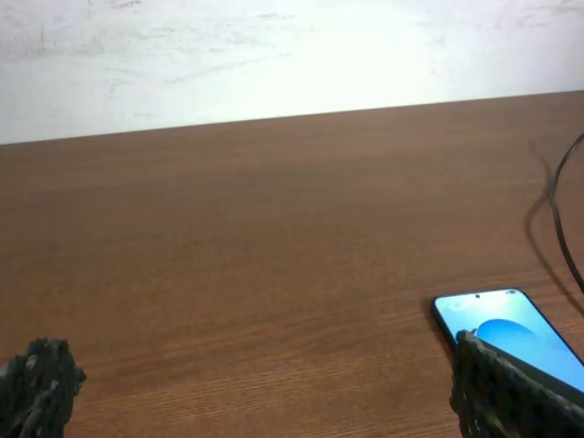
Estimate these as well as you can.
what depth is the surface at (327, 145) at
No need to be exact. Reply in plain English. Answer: From the lens, the surface at (327, 145) is about 545 millimeters away.
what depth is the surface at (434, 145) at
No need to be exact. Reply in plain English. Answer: From the lens, the surface at (434, 145) is about 552 millimeters away.
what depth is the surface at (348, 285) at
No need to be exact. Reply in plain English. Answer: From the lens, the surface at (348, 285) is about 339 millimeters away.
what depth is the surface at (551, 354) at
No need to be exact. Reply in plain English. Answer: From the lens, the surface at (551, 354) is about 279 millimeters away.
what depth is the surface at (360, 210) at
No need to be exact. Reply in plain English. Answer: From the lens, the surface at (360, 210) is about 426 millimeters away.
